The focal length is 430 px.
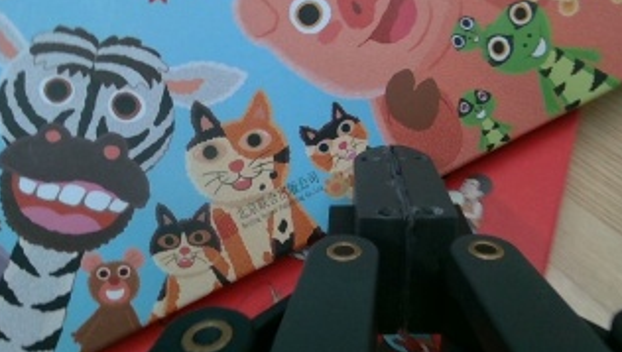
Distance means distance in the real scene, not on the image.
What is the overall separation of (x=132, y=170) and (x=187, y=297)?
33 mm

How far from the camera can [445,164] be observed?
0.362 feet

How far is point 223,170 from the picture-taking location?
10.6cm

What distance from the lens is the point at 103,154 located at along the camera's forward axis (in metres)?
0.102

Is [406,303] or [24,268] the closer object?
[406,303]

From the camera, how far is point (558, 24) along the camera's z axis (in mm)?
108

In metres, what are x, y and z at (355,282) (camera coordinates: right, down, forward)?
(0.006, 0.015, 0.060)

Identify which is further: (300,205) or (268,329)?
(300,205)

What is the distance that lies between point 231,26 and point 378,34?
3.6 centimetres

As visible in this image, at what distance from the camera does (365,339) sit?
5.0 centimetres

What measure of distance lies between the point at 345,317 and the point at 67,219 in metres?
0.078

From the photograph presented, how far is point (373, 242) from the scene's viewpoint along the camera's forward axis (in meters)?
0.073

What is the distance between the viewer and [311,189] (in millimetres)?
109

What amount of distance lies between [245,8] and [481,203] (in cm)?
7.6

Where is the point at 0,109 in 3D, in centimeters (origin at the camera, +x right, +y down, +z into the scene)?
(-6.7, -1.5, 9.8)

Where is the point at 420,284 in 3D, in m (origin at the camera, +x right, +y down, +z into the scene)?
(0.019, 0.019, 0.073)

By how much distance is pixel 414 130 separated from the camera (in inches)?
4.29

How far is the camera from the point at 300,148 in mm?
107

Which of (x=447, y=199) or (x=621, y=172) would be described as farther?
(x=621, y=172)

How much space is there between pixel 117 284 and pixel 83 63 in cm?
5.1

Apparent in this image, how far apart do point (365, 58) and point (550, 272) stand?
2.84 inches
